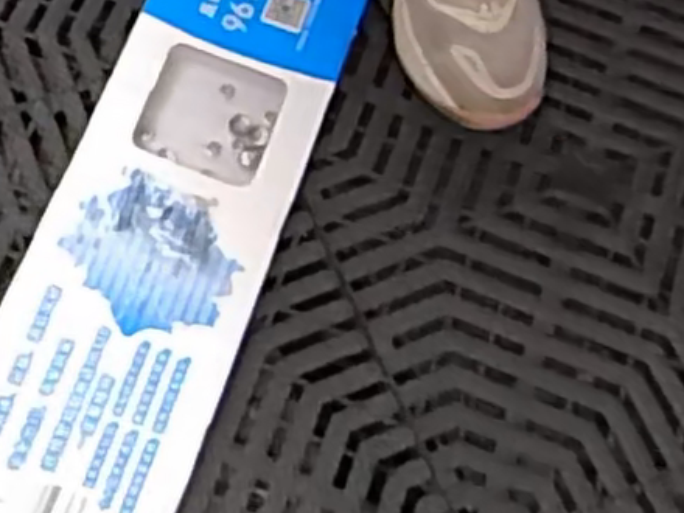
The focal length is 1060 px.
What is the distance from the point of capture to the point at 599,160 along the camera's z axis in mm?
782

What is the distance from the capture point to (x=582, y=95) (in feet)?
2.597

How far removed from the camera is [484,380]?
72.3cm

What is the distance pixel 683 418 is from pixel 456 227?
0.183m

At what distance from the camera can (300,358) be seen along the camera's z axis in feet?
2.314

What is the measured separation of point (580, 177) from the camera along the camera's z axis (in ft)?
2.536

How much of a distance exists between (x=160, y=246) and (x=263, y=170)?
9.0 centimetres

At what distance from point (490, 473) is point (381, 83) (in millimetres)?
277

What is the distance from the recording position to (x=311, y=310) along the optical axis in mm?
717

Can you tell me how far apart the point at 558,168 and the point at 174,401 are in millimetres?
317

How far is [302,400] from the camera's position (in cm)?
70.3

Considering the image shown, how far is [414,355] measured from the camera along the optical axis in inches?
28.56

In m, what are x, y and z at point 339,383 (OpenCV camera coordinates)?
(-0.005, 0.081, 0.713)

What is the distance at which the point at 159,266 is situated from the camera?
669mm

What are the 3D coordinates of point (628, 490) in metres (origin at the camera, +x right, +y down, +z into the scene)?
(0.171, 0.141, 0.714)

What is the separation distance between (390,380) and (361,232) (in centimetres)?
10.3

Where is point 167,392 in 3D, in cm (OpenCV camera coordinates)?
(-10.9, 8.3, 65.2)

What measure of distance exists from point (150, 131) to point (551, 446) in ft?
1.081
